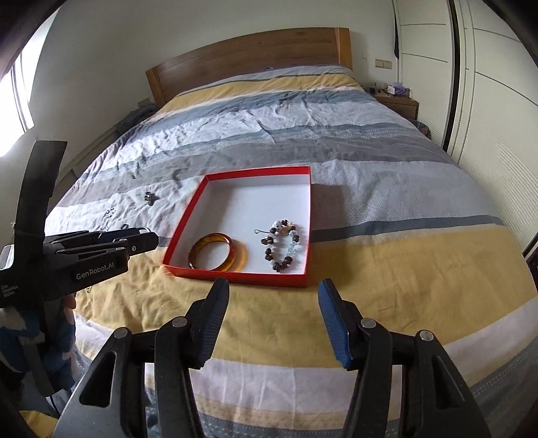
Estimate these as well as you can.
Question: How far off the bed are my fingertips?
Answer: ~111 mm

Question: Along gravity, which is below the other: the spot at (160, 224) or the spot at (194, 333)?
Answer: the spot at (160, 224)

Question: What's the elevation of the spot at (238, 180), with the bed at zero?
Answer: ~19 mm

